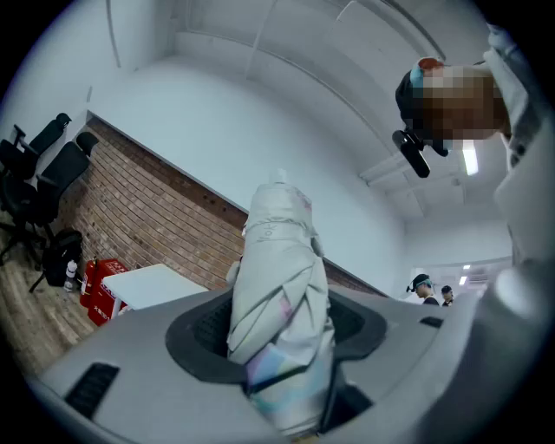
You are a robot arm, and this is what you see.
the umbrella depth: 8.1 cm
